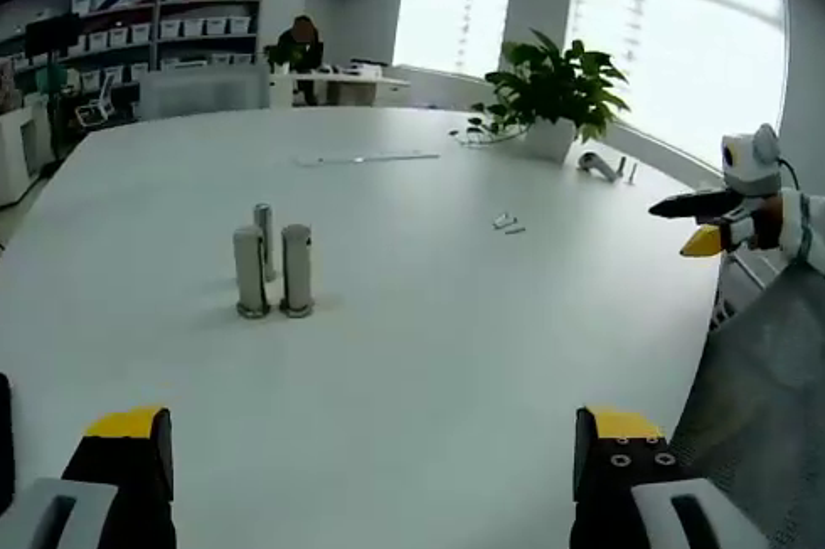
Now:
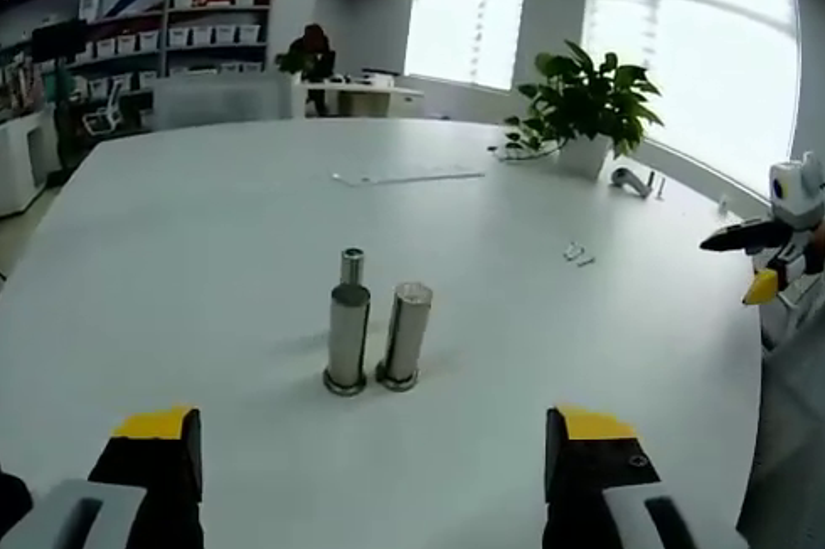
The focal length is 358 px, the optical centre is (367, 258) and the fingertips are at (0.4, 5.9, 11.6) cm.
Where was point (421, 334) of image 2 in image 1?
[308, 269]
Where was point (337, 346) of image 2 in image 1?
[242, 278]
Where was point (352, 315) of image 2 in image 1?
[250, 253]
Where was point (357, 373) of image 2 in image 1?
[261, 301]
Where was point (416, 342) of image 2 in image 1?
[306, 277]
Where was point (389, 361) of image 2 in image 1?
[286, 293]
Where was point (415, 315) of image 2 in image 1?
[298, 252]
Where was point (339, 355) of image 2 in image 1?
[244, 285]
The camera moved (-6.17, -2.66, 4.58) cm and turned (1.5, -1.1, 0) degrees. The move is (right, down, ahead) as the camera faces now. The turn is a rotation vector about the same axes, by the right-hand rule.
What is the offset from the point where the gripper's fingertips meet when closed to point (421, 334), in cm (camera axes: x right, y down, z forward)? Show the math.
Match in image 1: (308, 269)
Lens distortion: small
Corrected for the turn = (308, 269) rotated by (-1.5, 1.1, 0) degrees = (315, 278)
Disparity in x = 315 − 421 = -106 px
Pixels from centre = 315 − 367 = -52 px
Depth = (focal length × move right − pixels from centre × move ahead) ÷ disparity = (358 × (-6.17) − (-52) × 4.58) ÷ (-106) = (-2208.86 − (-238.16)) ÷ (-106) = -1970.7 ÷ (-106) = 18.6 cm
Right of the camera = (x − centre x) × depth ÷ focal length = (421 − 367) × 18.6 ÷ 358 = 2.8 cm
Down from the camera = (y − centre y) × depth ÷ focal length = (334 − 258) × 18.6 ÷ 358 = 3.9 cm
Offset = (right, down, depth) − fingertips = (2.8, 3.9, 18.6) − (0.4, 5.9, 11.6) = (2.4, -2.0, 7.0) cm
Between the fingers? no
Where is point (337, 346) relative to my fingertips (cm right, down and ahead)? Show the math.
Match in image 1: (242, 278)
Lens distortion: small
Corrected for the turn = (242, 278) rotated by (-1.5, 1.1, 0) degrees = (249, 287)
Disparity in x = 249 − 337 = -88 px
Pixels from centre = 249 − 367 = -118 px
Depth = (focal length × move right − pixels from centre × move ahead) ÷ disparity = (358 × (-6.17) − (-118) × 4.58) ÷ (-88) = (-2208.86 − (-540.44)) ÷ (-88) = -1668.42 ÷ (-88) = 19.0 cm
Right of the camera = (x − centre x) × depth ÷ focal length = (337 − 367) × 19.0 ÷ 358 = -1.6 cm
Down from the camera = (y − centre y) × depth ÷ focal length = (346 − 258) × 19.0 ÷ 358 = 4.7 cm
Offset = (right, down, depth) − fingertips = (-1.6, 4.7, 19.0) − (0.4, 5.9, 11.6) = (-2.0, -1.2, 7.4) cm
Between the fingers? no
